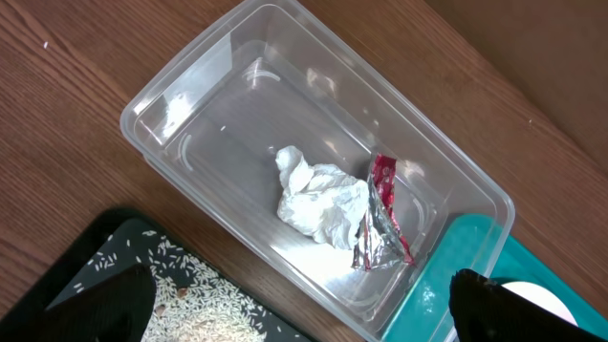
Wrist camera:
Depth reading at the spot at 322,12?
40.4 centimeters
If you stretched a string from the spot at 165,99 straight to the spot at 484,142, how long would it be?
40.4 centimeters
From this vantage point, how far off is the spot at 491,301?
7.5 centimeters
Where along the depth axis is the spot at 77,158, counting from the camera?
30.5 centimeters
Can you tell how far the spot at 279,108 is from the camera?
36.1 centimeters
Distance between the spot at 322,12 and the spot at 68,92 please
30.6 centimeters
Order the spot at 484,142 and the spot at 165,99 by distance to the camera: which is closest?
the spot at 165,99
